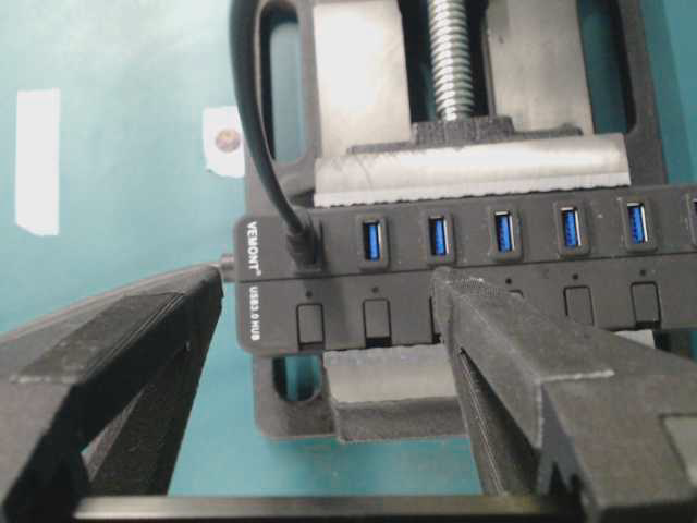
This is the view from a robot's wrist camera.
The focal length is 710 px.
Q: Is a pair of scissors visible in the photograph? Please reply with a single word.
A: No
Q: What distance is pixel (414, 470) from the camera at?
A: 10.3 inches.
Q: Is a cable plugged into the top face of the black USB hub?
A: Yes, a cable is plugged in.
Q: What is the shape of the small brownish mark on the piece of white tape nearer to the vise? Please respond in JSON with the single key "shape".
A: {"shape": "round"}
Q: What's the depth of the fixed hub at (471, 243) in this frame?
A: 8.7 inches.
